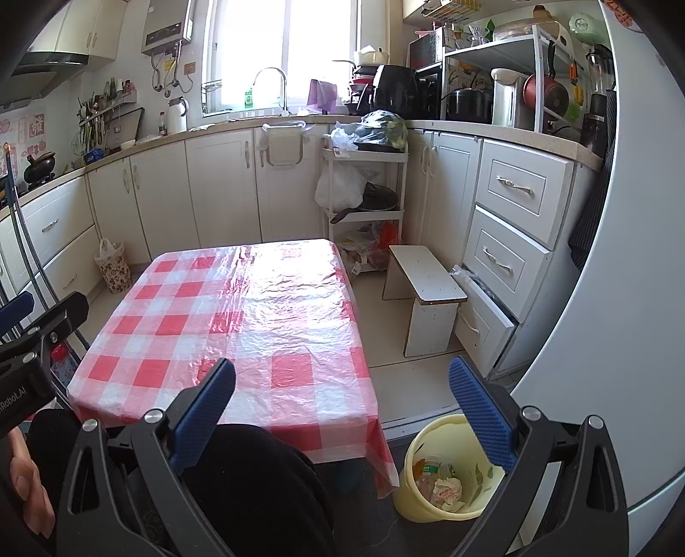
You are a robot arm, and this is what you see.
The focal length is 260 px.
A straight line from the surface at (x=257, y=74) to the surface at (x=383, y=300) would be 168.1 centimeters long.
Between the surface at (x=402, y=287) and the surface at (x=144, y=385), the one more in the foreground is the surface at (x=144, y=385).
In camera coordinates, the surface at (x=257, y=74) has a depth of 127.8 centimeters.
